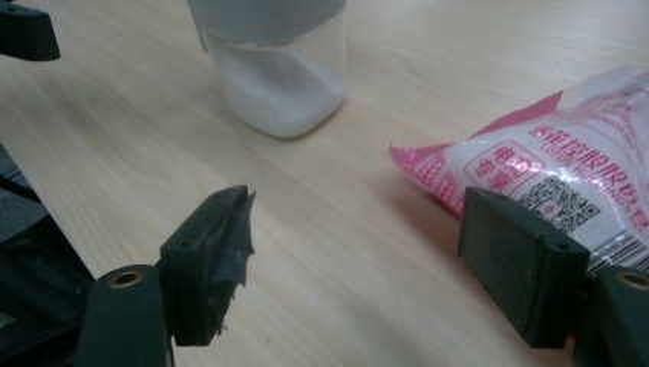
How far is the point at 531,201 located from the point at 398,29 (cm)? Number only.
23.6
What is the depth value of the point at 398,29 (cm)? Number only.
31.2
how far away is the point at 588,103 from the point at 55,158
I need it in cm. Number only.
32.7
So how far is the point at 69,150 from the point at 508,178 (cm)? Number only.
28.0
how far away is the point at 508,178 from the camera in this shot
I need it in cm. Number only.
14.2
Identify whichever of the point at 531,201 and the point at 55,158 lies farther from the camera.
point at 55,158
